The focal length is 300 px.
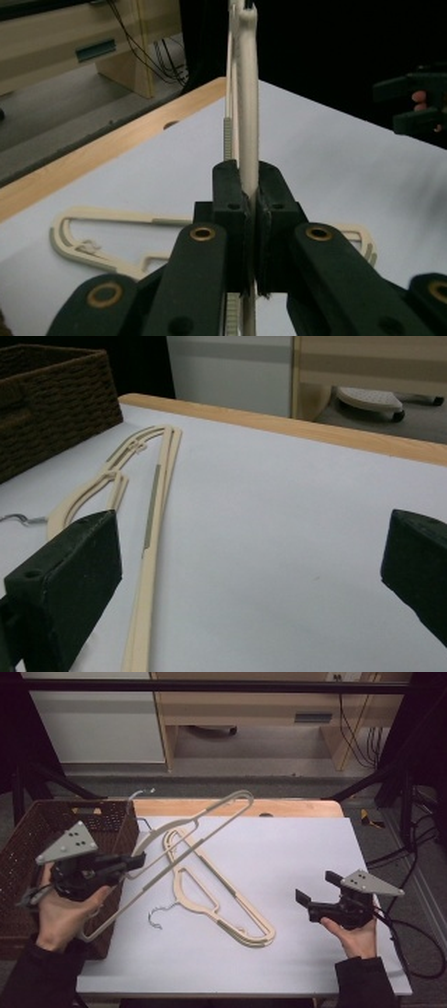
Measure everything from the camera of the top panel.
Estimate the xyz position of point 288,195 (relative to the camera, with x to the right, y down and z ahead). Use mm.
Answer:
(18, 8, 86)

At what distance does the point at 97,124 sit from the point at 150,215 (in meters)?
1.371

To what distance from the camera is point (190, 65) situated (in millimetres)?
1629

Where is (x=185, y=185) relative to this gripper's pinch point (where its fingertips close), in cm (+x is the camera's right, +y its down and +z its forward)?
(-6.5, 1.9, 35.1)

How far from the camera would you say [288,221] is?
78 mm

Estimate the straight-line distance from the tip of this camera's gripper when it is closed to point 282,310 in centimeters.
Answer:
26.8

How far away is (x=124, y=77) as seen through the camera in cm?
188.0

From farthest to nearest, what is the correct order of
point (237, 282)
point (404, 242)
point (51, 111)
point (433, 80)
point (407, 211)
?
point (51, 111) > point (407, 211) > point (404, 242) > point (433, 80) > point (237, 282)

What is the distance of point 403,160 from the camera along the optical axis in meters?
0.521

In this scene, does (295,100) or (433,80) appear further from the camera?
(295,100)

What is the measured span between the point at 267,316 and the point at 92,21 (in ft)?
4.937

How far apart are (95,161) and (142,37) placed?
128.4 centimetres

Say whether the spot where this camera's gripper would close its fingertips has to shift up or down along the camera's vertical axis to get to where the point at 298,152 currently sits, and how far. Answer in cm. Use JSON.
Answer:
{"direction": "up", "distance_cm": 3.5}

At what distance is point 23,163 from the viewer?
1.381 metres

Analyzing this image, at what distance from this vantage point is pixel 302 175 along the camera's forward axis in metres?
0.488

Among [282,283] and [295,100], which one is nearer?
[282,283]

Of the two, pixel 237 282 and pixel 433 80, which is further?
pixel 433 80

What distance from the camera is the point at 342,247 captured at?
67 mm

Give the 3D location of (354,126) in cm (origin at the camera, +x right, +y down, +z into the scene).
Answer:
(25.2, -8.0, 59.4)

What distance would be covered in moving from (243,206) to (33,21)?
59.33 inches

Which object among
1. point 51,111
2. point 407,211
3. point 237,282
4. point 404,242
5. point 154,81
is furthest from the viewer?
point 154,81

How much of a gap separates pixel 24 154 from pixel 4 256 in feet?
4.194

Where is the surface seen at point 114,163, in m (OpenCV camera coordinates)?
(-0.183, -0.008, 0.498)

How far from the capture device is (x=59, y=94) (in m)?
1.851

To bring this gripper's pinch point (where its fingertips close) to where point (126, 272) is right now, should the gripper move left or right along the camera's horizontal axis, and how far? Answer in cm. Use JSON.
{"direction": "left", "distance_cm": 11.9}

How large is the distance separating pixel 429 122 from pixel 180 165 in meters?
0.338

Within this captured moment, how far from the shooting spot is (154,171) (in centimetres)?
48.6
